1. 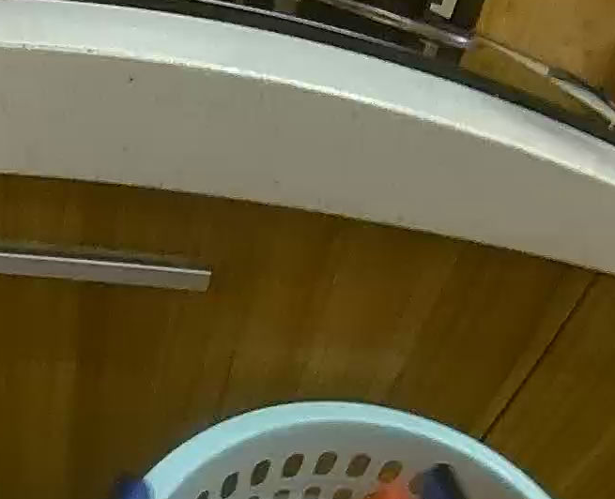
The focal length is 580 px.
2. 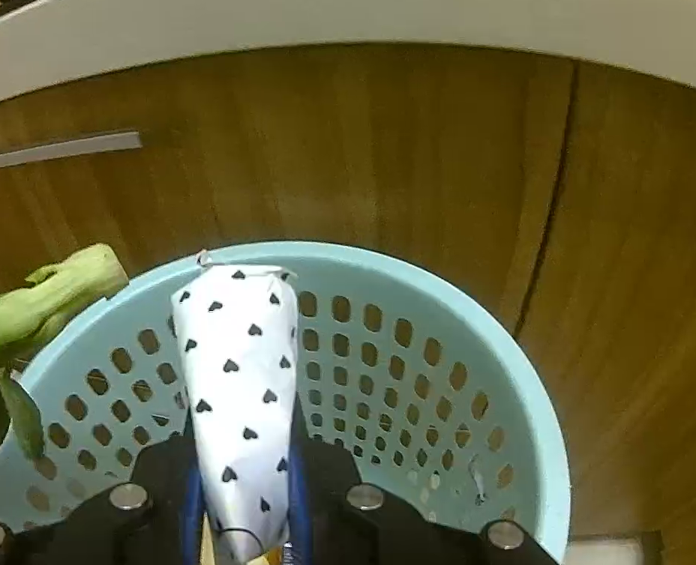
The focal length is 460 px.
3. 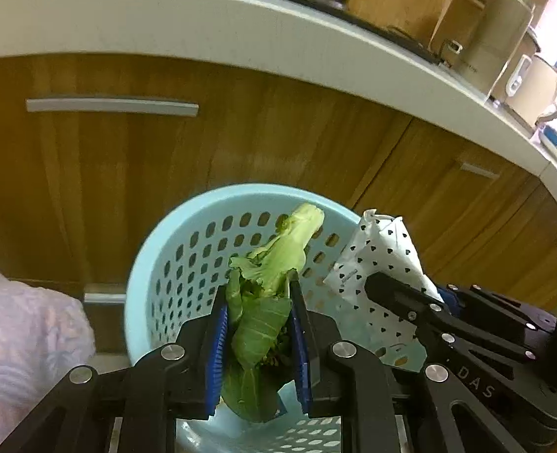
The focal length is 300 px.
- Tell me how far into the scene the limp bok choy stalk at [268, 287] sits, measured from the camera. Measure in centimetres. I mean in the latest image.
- 12.1cm
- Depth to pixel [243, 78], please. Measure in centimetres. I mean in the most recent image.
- 21.8cm
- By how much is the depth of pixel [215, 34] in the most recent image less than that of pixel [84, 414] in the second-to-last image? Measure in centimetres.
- 6.0cm
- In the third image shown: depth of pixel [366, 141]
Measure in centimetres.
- 31.0cm
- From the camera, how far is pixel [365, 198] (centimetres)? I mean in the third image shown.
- 39.1cm
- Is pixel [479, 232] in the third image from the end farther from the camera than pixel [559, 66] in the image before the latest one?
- yes
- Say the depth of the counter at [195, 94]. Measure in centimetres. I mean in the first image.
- 19.5cm
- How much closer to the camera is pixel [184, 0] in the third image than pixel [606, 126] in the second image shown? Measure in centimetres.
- 5.4cm
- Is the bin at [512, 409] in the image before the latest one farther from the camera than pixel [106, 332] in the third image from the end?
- no
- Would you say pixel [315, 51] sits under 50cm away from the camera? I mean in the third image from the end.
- yes
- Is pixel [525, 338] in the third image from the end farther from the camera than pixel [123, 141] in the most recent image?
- yes
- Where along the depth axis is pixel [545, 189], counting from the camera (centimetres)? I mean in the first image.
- 25.0cm
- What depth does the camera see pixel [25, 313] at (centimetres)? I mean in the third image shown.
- 12.6cm
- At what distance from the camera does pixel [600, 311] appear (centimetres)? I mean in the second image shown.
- 28.6cm
